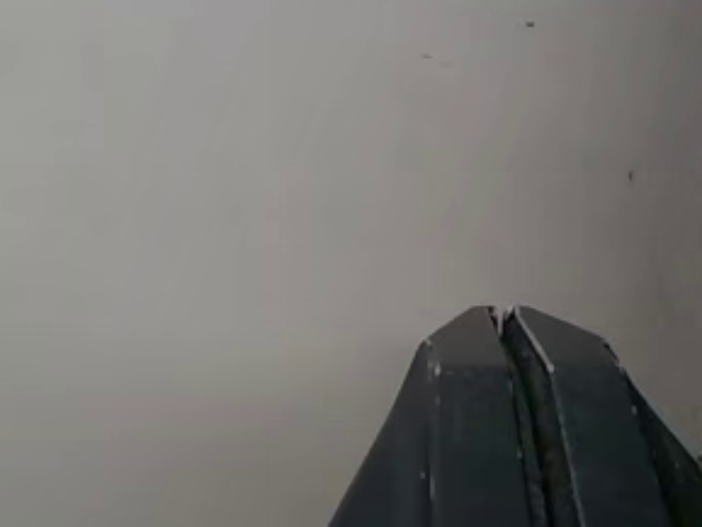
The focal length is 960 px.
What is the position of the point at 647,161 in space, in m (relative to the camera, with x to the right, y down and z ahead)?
(0.040, -0.014, 0.128)

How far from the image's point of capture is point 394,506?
0.064 m

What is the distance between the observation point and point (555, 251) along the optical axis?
0.121m

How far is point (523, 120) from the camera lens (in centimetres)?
13.6

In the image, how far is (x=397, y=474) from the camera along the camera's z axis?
67 mm

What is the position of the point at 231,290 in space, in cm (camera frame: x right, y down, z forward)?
(-1.5, 0.3, 11.9)

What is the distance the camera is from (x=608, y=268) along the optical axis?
11.7 cm

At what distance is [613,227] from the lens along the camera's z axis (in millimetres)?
122

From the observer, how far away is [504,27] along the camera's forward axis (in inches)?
5.85

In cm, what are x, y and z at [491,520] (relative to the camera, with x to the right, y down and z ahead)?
(0.9, 1.7, 6.1)

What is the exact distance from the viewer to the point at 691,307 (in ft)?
0.341

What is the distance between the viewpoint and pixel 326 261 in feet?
0.399
